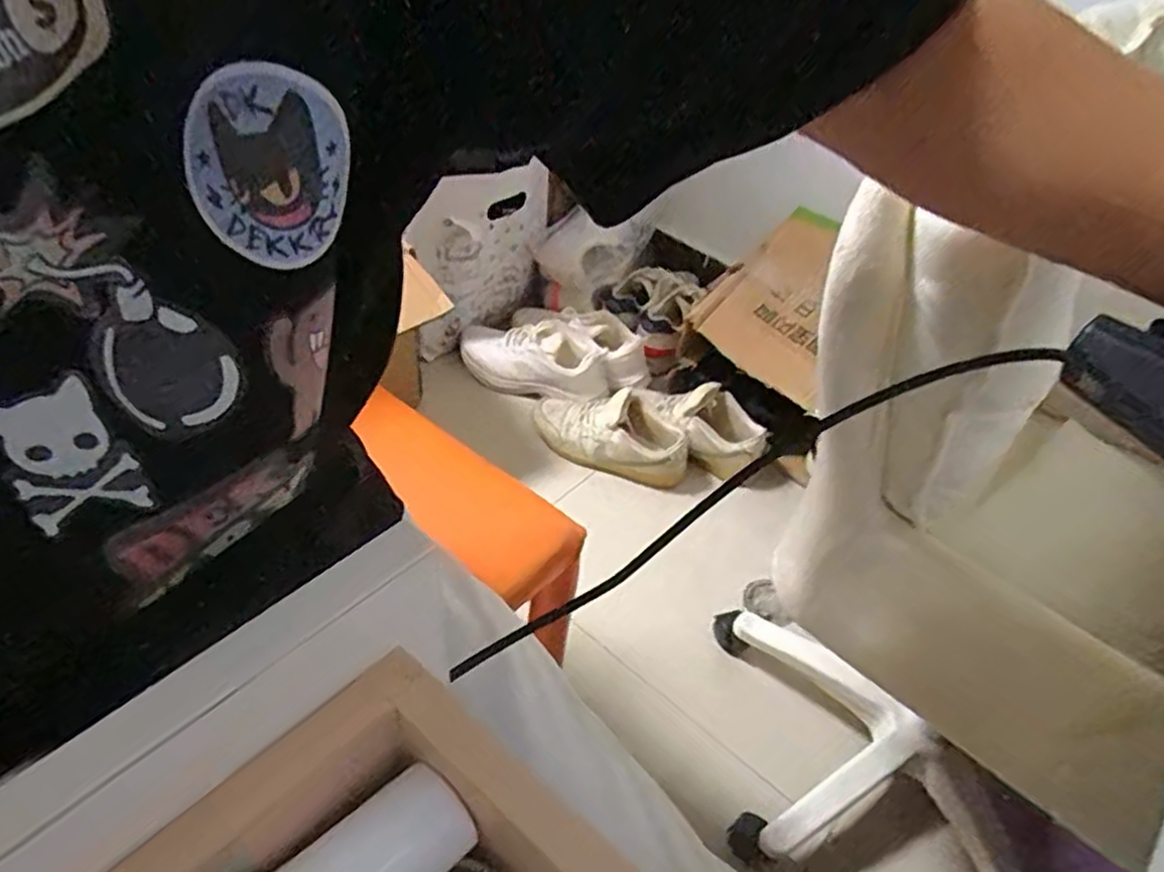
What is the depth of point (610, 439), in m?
1.17
